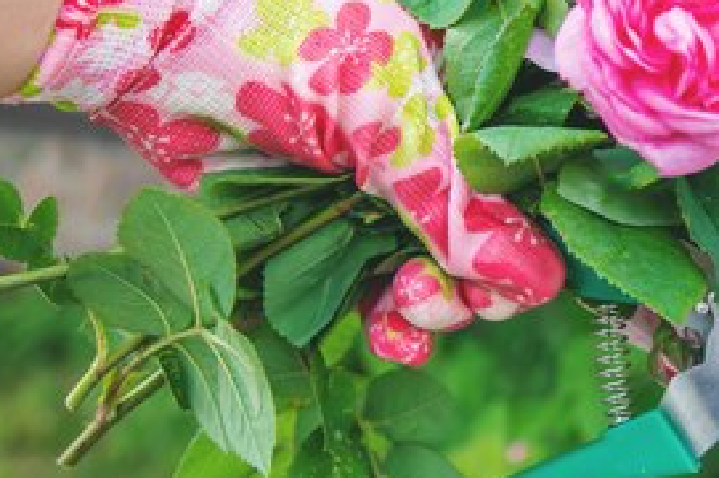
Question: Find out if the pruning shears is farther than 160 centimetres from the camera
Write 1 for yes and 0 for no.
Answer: 0

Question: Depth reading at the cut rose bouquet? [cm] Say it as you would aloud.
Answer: eighty-seven centimetres

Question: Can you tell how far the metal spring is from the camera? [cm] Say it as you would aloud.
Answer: eighty-nine centimetres

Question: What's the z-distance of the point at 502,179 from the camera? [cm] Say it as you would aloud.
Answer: eighty-six centimetres

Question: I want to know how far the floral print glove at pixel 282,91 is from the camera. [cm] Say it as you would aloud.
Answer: eighty-nine centimetres

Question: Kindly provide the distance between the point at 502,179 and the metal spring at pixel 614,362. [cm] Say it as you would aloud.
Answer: eight centimetres

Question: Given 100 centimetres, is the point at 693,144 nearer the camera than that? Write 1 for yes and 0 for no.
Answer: 1

